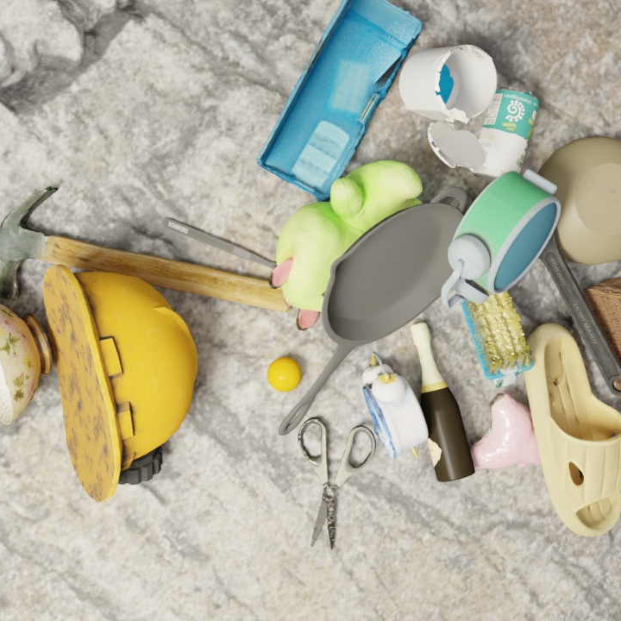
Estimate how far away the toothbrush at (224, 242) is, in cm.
90.9
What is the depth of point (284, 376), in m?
0.89
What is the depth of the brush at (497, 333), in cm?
91.0
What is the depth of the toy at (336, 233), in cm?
86.7
